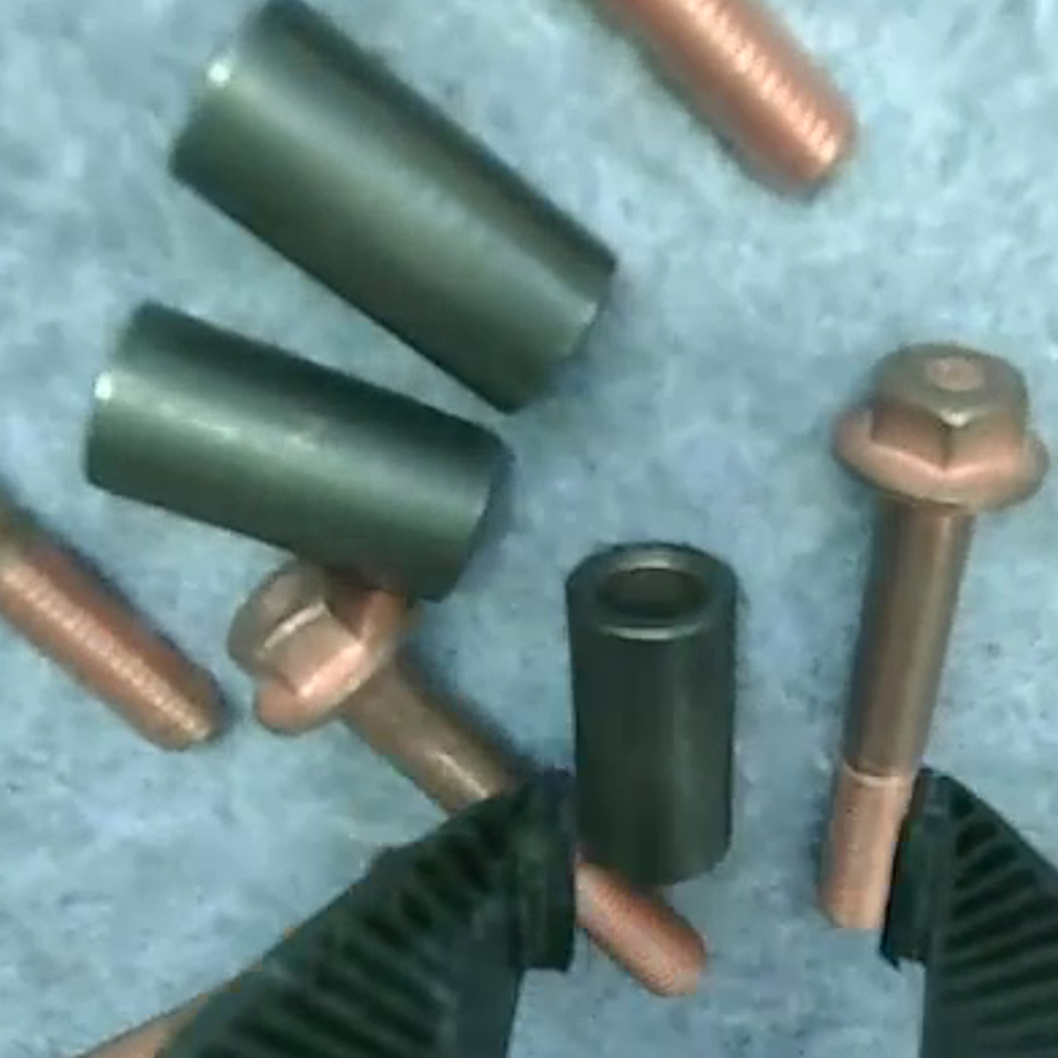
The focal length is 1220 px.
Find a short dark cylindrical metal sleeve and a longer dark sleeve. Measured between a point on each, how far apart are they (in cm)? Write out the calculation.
Short dark cylindrical metal sleeve: pixel (653, 710), depth ≈ 12.3 cm
Longer dark sleeve: pixel (393, 198), depth ≈ 9.7 cm
Gap in the image plane ≈ 4.8 cm
Depth gap = 12.3 - 9.7 = 2.6 cm
Distance = √(gap in the image plane² + depth gap²) = √(4.8² + 2.6²) = 5.5 cm
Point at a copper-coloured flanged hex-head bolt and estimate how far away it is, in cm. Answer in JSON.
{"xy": [915, 623], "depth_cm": 12.6}
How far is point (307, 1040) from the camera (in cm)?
8.6
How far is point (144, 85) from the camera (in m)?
0.104
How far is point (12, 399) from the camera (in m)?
0.118
